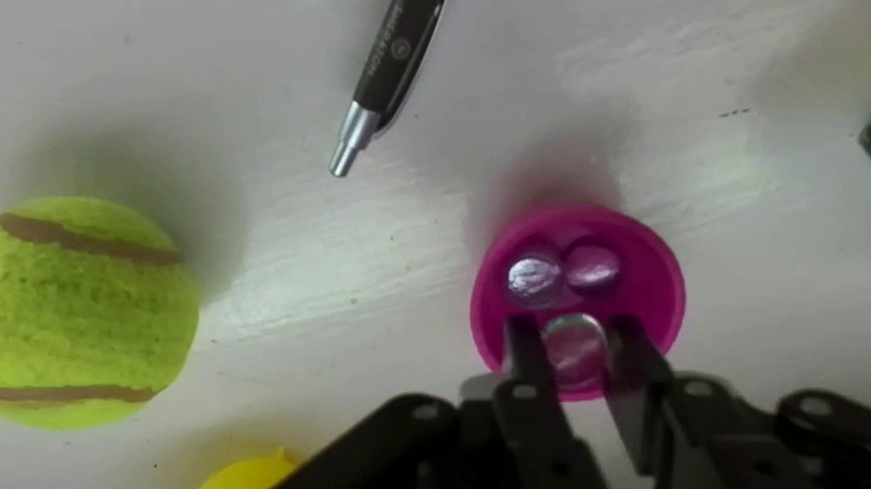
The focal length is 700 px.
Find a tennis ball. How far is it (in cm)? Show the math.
Pixel: (65, 309)
Edge pixels: (65, 197), (65, 428)
Span in the image = 428 - 197 = 231 px
True span ~ 5.9 cm
Depth = focal length * true span / span in the image = 700 * 5.9 / 231 = 17.9 cm
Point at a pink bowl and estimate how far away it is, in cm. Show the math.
Pixel: (646, 295)
Edge pixels: (472, 293), (681, 272)
Span in the image = sqrt((681 - 472)**2 + (293 - 272)**2) = 210 px
True span ~ 5.5 cm
Depth = focal length * true span / span in the image = 700 * 5.5 / 210 = 18.3 cm
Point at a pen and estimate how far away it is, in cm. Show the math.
Pixel: (412, 15)
Edge pixels: (375, 37), (422, 56)
Span in the image = sqrt((422 - 375)**2 + (56 - 37)**2) = 51 px
True span ~ 1.3 cm
Depth = focal length * true span / span in the image = 700 * 1.3 / 51 = 17.8 cm
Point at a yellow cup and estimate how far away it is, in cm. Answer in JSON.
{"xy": [235, 487], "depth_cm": 22.7}
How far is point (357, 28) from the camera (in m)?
0.192
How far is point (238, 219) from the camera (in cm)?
21.5
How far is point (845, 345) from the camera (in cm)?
23.7
